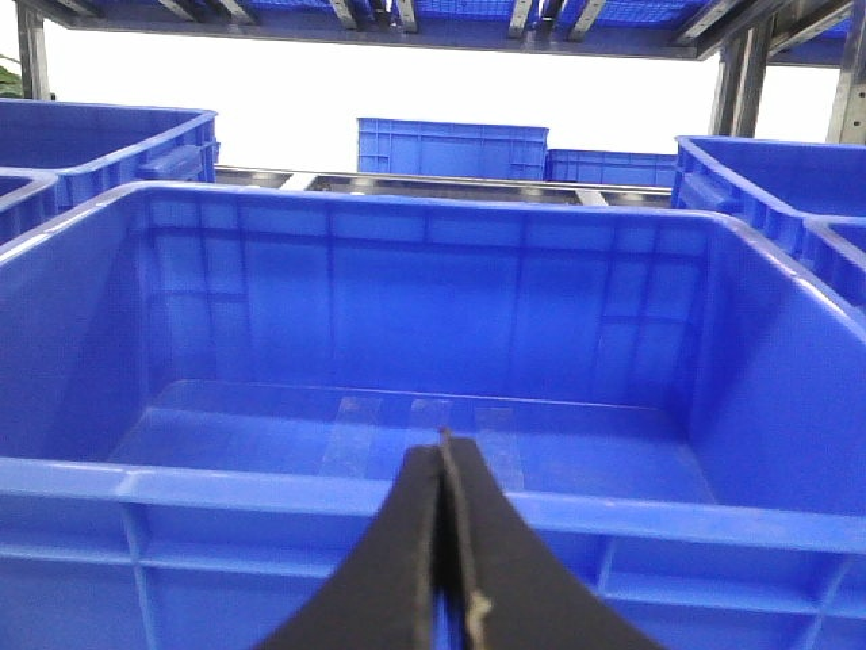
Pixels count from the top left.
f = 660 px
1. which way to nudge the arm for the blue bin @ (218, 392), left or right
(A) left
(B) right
A
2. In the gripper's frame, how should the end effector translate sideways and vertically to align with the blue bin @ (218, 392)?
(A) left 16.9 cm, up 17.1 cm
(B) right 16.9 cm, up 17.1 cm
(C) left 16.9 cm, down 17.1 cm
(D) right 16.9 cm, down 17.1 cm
C
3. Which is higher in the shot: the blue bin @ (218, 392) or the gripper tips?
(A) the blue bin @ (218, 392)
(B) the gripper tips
A
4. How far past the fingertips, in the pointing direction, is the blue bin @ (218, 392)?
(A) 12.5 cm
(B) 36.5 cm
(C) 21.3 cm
B
